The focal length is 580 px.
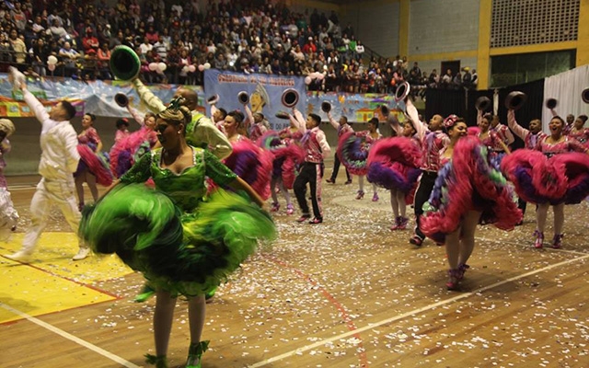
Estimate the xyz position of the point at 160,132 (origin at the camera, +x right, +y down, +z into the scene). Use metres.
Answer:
(-0.81, -0.31, 3.52)

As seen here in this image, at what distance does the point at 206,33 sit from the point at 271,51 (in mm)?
2410

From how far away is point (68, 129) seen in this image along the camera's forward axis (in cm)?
630

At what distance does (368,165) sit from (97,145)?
179 inches

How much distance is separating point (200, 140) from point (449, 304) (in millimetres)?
2710

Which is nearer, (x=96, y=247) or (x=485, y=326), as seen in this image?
(x=96, y=247)

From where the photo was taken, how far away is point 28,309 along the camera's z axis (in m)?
4.91

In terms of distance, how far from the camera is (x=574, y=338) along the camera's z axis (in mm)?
4469

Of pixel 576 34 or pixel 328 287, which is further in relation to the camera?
pixel 576 34

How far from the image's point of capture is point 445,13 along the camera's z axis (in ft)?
89.7

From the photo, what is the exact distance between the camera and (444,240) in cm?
572

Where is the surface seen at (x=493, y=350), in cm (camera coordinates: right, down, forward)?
(145, 121, 420)

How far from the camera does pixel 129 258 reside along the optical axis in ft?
10.6

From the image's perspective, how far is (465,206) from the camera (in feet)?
17.7

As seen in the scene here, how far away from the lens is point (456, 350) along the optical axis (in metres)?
4.18

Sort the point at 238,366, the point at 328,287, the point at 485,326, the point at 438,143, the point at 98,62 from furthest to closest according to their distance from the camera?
the point at 98,62
the point at 438,143
the point at 328,287
the point at 485,326
the point at 238,366

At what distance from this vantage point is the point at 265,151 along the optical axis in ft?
21.6

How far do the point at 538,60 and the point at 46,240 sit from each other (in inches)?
877

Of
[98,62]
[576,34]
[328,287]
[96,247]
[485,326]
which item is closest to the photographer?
[96,247]

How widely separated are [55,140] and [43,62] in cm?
938

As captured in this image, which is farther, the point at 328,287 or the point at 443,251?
the point at 443,251

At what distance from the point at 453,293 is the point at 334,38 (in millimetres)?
21444

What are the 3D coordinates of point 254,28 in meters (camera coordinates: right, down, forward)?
(-1.50, -5.84, 21.67)
